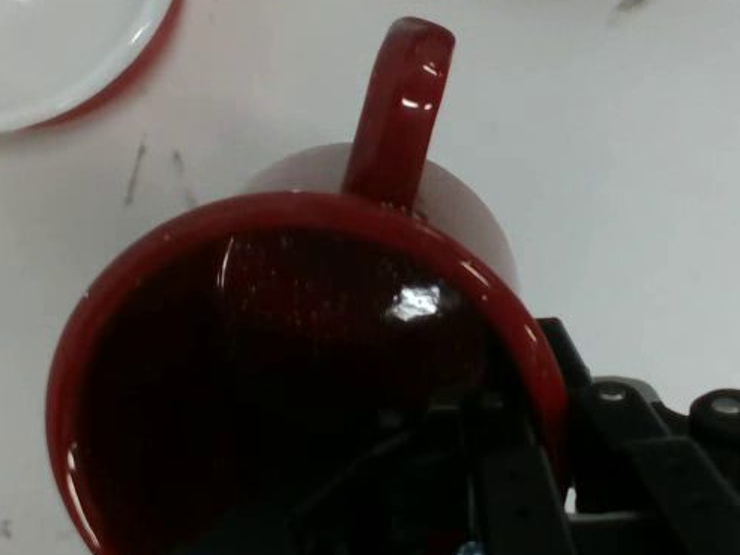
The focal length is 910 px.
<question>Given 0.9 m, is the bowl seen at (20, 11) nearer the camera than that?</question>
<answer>Yep.</answer>
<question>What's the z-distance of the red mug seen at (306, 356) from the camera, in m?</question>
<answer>0.225 m.</answer>
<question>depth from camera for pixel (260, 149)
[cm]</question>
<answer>37.0 cm.</answer>
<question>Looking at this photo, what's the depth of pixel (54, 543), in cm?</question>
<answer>36.2 cm.</answer>
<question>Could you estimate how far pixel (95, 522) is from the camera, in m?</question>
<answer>0.175 m.</answer>
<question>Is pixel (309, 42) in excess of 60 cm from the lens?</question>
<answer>Nope.</answer>
